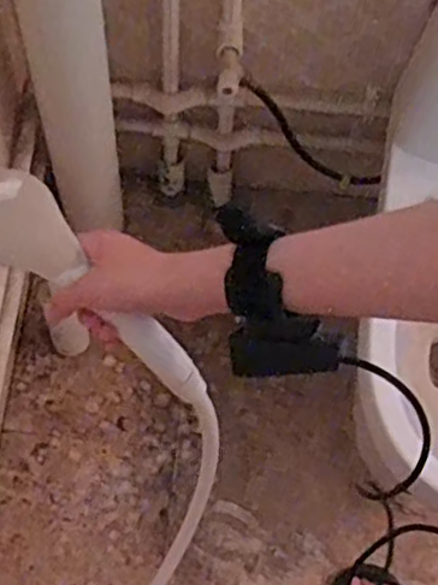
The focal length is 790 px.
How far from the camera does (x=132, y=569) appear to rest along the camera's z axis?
1.299 m

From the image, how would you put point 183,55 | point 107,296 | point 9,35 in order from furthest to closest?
1. point 183,55
2. point 9,35
3. point 107,296

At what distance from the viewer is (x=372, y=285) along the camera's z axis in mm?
417

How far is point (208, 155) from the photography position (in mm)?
1505

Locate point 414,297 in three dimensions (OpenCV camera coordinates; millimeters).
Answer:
(101, 3, 411)

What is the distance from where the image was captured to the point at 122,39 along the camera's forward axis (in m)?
1.298

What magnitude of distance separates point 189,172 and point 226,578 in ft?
2.471

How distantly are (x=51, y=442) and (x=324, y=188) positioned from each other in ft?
2.284

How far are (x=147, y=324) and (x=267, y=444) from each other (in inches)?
35.33

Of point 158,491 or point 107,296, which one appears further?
point 158,491

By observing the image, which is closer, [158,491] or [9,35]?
[9,35]

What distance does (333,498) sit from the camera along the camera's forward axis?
1395 mm

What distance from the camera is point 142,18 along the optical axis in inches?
49.24

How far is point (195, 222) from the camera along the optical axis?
64.53 inches

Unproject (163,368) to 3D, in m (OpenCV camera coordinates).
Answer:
(-0.042, 0.057, 0.584)

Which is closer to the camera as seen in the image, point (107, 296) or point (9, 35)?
point (107, 296)

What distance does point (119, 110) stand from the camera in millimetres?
1427

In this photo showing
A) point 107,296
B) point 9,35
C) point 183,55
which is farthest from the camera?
point 183,55

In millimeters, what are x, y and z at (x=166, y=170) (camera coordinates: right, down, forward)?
(-102, -235, 1545)

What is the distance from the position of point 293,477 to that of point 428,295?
1047mm

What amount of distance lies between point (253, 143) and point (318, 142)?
117 mm

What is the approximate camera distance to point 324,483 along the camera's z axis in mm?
1404

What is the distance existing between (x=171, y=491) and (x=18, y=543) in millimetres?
273
